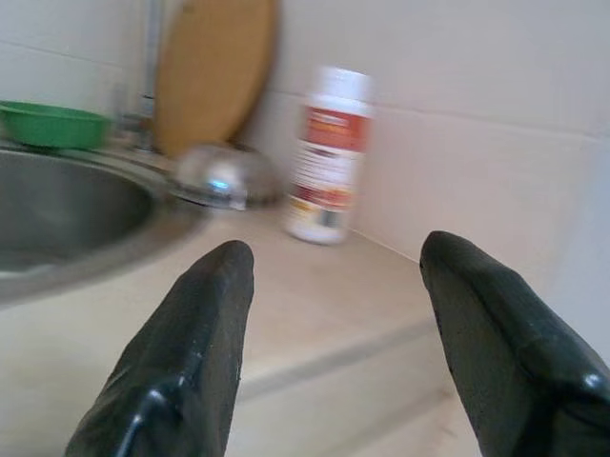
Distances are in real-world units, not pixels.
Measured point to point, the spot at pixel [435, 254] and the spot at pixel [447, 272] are 0.4 in apart.
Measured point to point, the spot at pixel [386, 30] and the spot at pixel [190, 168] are 9.0 in apart.
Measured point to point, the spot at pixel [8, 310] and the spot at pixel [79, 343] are 1.5 in apart.
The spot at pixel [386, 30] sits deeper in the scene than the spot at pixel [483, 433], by 11.1 in.
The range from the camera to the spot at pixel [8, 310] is 6.2 in.
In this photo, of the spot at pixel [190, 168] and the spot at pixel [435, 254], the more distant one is the spot at pixel [190, 168].
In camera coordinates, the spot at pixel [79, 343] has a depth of 5.8 in.
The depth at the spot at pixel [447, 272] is 3.4 in.
